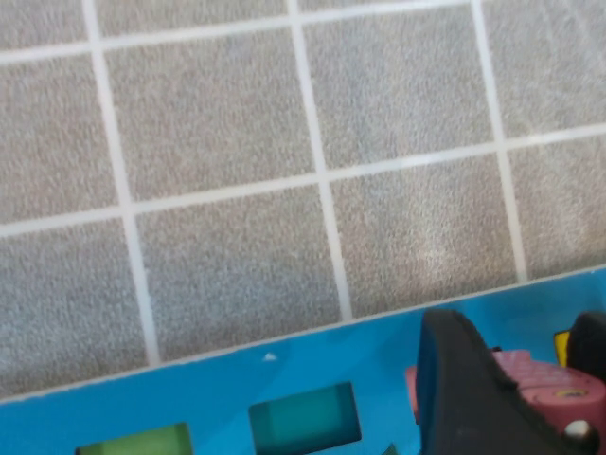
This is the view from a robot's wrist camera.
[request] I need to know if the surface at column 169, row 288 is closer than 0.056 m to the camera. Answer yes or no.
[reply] No.
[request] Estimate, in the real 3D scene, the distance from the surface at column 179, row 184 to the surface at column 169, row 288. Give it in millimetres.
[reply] 25 mm.
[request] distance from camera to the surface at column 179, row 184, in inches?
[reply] 5 in.
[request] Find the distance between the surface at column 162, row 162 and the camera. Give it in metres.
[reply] 0.14 m.
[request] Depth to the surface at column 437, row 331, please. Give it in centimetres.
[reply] 10 cm.
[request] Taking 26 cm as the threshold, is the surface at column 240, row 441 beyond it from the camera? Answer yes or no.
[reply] No.
